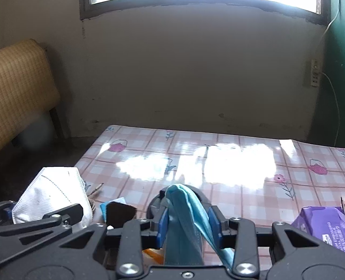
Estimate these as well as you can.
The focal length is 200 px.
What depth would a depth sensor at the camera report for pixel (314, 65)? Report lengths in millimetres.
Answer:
~829 millimetres
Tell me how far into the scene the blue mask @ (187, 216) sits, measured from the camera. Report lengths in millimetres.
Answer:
~122 millimetres
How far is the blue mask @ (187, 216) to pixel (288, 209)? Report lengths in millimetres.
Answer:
~326 millimetres
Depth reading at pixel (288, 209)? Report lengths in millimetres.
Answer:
~339 millimetres
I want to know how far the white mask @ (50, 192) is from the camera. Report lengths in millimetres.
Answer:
~160 millimetres
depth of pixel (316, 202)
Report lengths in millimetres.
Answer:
~341 millimetres
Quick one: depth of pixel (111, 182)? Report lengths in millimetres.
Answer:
~438 millimetres
